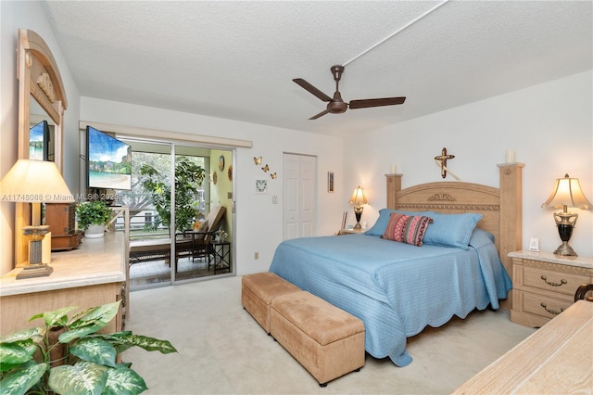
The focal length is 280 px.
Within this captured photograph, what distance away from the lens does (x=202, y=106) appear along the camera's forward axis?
3785 millimetres

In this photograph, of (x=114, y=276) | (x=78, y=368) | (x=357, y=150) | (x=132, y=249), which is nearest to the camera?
(x=78, y=368)

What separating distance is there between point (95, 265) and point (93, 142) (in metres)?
1.83

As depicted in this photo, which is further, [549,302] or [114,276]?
[549,302]

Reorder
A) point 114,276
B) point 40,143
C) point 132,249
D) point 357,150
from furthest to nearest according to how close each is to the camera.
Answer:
point 357,150
point 132,249
point 40,143
point 114,276

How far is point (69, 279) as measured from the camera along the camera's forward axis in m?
1.17

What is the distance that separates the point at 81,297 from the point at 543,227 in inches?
156

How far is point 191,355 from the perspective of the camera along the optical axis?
223 centimetres

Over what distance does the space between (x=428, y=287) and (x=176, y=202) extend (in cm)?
355

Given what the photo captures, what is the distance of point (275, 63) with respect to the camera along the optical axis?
255 cm

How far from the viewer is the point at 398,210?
4391 millimetres

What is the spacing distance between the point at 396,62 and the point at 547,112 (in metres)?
1.83

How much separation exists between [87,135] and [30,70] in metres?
1.37

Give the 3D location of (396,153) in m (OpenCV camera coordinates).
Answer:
(1.61, -0.71, 4.56)

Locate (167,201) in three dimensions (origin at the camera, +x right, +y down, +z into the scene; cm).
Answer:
(-191, 6, 417)

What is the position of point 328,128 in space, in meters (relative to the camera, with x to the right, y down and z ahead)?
(0.55, -1.20, 4.90)

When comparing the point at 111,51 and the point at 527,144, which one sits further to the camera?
the point at 527,144

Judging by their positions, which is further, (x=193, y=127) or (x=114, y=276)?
(x=193, y=127)

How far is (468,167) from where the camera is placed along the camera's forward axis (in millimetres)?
3627

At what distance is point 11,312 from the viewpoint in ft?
3.65

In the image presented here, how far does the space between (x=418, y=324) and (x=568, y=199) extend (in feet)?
6.17

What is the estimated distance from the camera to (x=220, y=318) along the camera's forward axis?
9.57 ft

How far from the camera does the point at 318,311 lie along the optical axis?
7.00ft
